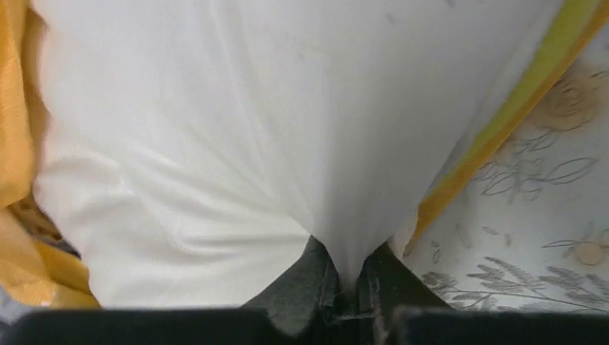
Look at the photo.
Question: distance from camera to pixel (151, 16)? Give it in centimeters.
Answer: Maybe 20.6 cm.

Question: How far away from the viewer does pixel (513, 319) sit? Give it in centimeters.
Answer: Approximately 3.2 cm.

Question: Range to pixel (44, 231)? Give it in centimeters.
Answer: 32.6 cm or so.

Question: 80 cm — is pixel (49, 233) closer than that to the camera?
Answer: Yes.

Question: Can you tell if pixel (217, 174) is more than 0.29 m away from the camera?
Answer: No.

